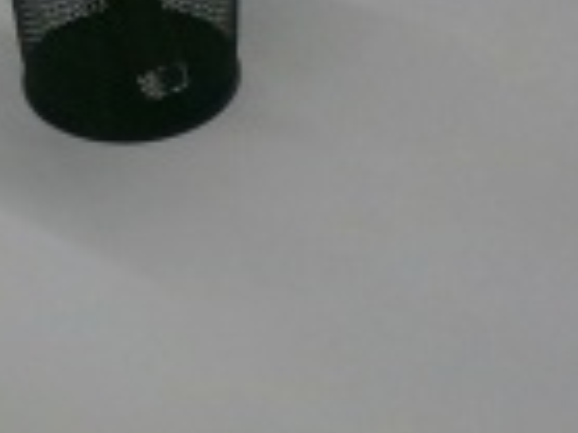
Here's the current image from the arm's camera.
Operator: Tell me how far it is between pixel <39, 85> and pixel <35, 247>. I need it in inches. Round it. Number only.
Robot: 3
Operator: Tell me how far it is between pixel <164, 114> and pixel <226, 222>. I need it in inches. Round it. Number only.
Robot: 2
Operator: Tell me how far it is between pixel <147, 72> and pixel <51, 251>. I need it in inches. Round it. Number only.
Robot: 3
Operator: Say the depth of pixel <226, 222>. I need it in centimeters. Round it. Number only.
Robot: 29
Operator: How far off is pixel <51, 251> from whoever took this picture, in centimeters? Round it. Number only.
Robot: 28
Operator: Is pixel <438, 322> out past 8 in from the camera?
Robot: Yes.
